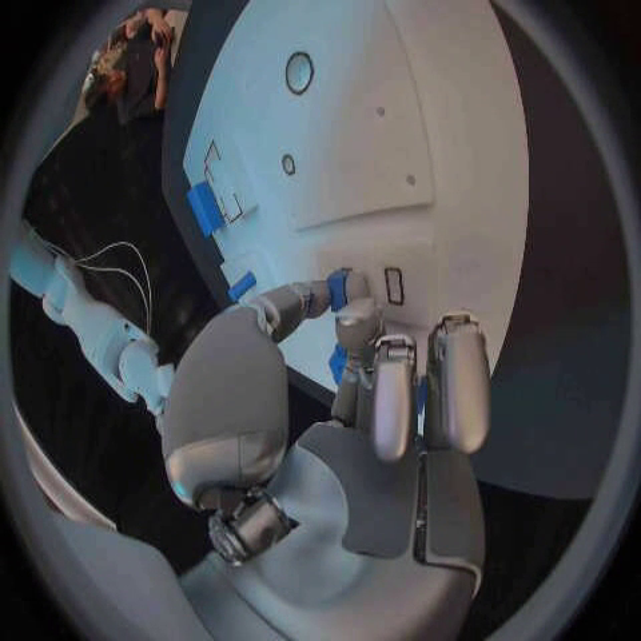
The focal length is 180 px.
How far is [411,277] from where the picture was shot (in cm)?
10.2

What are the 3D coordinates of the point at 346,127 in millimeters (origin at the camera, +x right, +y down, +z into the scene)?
(12, -82, 75)

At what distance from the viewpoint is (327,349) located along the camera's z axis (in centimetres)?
22.9

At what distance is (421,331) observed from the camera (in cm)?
12.2

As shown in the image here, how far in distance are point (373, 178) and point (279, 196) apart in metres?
0.08

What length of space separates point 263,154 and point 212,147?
0.07 meters

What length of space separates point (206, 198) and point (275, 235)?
0.12 metres

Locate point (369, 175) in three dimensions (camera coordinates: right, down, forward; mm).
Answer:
(25, -62, 84)

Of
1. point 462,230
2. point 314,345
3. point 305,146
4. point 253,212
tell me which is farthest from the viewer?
point 314,345

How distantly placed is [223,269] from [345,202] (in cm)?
27.2

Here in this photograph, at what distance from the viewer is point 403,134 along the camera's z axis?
62 mm

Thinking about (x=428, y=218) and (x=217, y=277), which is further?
(x=217, y=277)

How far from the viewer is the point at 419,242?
8.9cm

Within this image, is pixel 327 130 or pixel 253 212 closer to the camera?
pixel 327 130

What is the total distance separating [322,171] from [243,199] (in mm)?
92

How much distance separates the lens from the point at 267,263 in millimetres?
200

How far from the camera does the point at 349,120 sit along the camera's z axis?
7.2 centimetres

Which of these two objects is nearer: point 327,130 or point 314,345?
point 327,130

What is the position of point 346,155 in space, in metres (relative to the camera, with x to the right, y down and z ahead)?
(0.013, -0.073, 0.084)

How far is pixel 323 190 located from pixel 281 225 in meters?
0.06

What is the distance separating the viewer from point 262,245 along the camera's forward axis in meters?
0.19

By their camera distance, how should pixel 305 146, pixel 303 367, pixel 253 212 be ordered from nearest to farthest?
pixel 305 146 → pixel 253 212 → pixel 303 367

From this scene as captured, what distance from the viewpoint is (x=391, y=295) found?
0.385 feet
